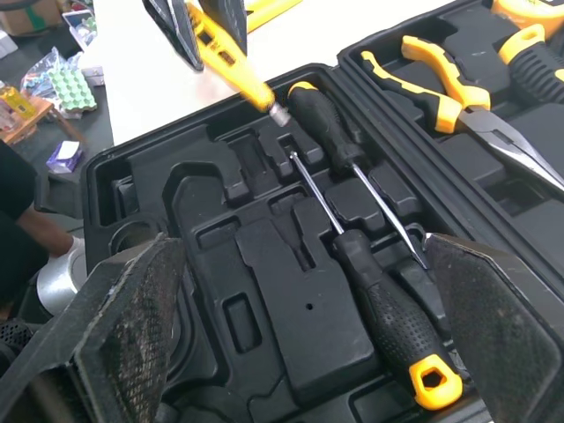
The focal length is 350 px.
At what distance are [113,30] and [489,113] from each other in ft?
1.439

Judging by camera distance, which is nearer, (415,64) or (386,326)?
(386,326)

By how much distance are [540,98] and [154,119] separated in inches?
11.20

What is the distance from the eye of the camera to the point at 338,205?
0.640 feet

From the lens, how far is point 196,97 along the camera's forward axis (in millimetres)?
309

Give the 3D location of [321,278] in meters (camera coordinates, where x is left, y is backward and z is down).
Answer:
(-0.019, -0.175, 0.033)

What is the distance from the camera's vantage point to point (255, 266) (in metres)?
0.182

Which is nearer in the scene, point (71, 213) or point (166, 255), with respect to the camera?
point (166, 255)

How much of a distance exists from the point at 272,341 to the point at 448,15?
0.263m

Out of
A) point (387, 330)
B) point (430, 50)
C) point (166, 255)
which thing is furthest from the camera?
point (430, 50)

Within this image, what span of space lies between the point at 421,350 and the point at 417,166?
0.319 feet

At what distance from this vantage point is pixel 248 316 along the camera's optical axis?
17.5cm

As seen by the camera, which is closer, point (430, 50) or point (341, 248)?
point (341, 248)

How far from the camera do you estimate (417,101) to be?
0.714ft

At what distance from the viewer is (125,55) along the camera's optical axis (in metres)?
0.381

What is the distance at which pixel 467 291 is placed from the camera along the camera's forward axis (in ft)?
0.258

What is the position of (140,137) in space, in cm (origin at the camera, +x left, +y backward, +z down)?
(10.2, -24.5, -5.4)

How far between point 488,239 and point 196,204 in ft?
0.539

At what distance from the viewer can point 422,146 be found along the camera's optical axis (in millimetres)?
198

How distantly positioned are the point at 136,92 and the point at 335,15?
21.5 cm

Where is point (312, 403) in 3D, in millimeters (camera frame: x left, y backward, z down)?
(-12, -149, 82)

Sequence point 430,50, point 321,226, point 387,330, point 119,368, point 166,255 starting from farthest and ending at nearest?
point 430,50 → point 321,226 → point 387,330 → point 166,255 → point 119,368

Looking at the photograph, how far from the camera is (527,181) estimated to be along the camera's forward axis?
0.182 metres
